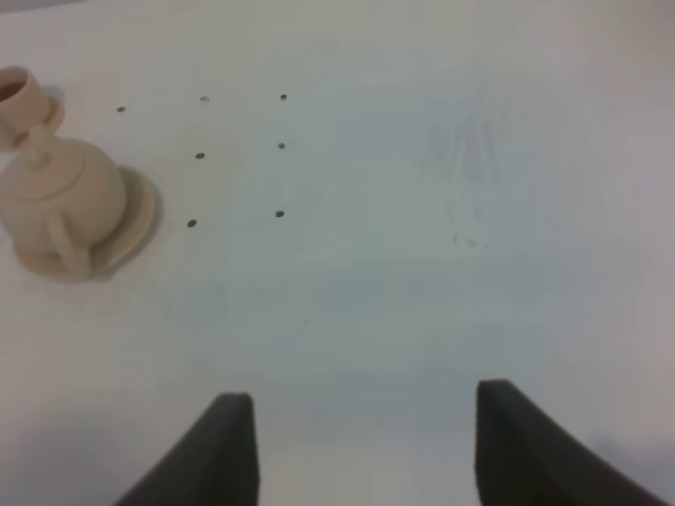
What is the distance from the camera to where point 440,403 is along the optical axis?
0.38m

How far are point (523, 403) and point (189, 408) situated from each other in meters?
0.34

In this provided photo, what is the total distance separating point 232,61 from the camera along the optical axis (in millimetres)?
633

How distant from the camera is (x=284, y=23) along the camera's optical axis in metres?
0.66

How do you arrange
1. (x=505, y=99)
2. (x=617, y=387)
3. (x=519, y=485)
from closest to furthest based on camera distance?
(x=519, y=485), (x=617, y=387), (x=505, y=99)

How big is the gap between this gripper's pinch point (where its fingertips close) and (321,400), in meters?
0.28

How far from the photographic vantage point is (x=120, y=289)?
48.0 cm

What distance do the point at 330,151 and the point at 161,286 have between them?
0.18m

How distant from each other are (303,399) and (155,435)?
9.6 centimetres

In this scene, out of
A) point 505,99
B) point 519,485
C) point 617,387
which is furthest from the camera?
point 505,99

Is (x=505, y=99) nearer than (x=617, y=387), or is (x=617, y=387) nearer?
(x=617, y=387)

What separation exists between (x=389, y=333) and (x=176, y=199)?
223mm

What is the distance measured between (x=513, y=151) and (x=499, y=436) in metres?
0.42

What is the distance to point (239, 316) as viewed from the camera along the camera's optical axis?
1.471 ft

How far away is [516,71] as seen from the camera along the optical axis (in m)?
0.56

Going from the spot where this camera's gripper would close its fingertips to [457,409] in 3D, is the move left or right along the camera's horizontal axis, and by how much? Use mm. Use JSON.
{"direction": "right", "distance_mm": 67}

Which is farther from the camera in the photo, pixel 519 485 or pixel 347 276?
pixel 347 276

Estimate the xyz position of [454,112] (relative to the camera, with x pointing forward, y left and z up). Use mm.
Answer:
(537, -100, 122)

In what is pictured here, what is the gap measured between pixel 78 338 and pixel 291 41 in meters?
0.35

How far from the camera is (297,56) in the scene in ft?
2.04

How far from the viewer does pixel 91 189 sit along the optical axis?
44.0 cm

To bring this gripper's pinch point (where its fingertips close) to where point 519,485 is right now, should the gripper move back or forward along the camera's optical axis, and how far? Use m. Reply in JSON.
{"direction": "back", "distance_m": 0.024}

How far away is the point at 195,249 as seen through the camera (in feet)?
1.62

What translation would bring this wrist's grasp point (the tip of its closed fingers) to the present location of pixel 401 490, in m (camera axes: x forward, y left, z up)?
(0.237, -0.032, -0.100)

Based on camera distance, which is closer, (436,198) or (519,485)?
(519,485)

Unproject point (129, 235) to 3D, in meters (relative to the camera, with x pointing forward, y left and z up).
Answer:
(0.479, 0.155, 0.016)

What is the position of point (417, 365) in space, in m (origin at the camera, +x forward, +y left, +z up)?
(0.399, -0.051, -0.068)
